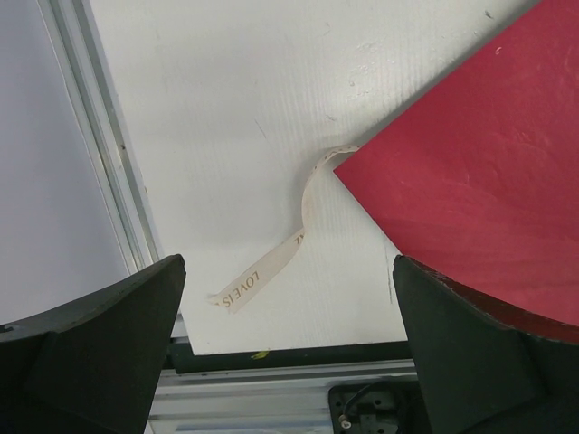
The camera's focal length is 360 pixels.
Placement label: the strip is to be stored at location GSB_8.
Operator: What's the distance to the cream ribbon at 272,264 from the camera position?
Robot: 12.9 in
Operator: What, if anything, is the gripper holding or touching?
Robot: The gripper does not appear to be holding anything, as the space between its two dark fingers is open.
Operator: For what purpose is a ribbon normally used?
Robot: Tying or decorating gifts
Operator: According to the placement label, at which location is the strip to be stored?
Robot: GSB_8
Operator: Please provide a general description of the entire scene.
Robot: The photo looks down on a white surface on which a pale, curved strip with printed lettering lies beside a flat red item that extends out of view on the right. Two dark gripper fingers enter from the lower part of the frame, and metallic rails run along the left side and the bottom.
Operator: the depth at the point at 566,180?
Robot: 10.6 in
